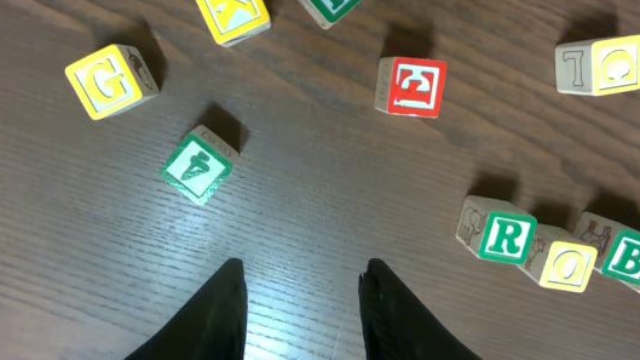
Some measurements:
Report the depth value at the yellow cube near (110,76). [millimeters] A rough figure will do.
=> 198 mm
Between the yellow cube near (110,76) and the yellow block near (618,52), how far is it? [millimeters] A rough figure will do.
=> 270 mm
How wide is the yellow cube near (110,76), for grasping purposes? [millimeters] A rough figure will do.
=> 37 mm
